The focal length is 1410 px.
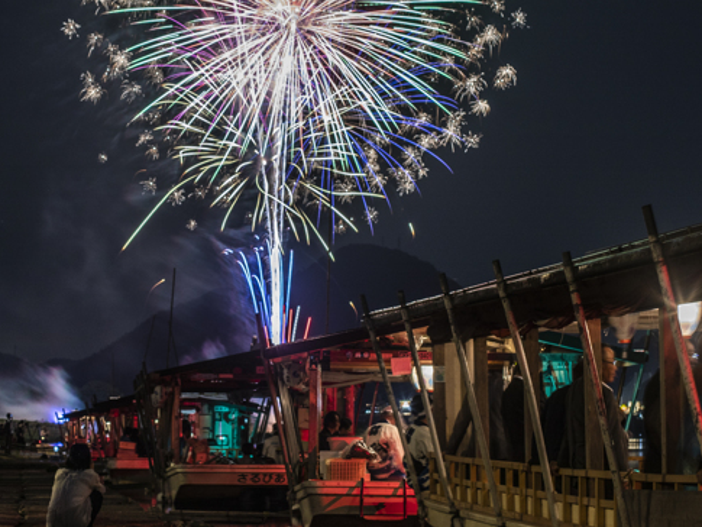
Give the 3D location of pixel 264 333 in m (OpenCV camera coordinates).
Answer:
(-1.75, 1.42, 28.40)

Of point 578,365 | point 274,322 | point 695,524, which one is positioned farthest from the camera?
point 274,322

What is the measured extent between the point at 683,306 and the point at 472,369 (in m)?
4.33

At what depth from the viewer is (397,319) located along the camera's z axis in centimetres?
1539

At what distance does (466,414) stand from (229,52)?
1182 cm

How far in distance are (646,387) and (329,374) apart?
551 inches

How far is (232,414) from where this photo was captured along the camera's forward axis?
139ft

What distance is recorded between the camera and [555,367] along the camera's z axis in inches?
709

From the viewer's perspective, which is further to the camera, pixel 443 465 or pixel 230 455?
pixel 230 455

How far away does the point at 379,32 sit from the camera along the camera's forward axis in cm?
2485

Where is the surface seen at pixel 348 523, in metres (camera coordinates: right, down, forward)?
(-0.05, 3.29, 18.04)

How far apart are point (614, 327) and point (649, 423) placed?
3.01m

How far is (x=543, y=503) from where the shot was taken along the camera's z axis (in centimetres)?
1248

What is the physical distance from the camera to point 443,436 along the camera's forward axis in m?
16.6

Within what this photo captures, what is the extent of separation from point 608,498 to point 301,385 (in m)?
15.5

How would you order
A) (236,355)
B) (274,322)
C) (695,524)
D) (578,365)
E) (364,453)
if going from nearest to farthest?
(695,524) < (578,365) < (364,453) < (236,355) < (274,322)

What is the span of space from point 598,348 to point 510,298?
0.91 m

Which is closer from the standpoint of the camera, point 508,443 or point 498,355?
point 508,443

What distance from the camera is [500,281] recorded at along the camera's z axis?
11.9 m

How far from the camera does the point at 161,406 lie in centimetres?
3076

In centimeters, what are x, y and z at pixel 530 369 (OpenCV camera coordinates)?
(153, 91, 1236)

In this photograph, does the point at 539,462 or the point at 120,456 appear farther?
the point at 120,456

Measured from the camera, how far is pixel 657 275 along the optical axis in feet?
31.3
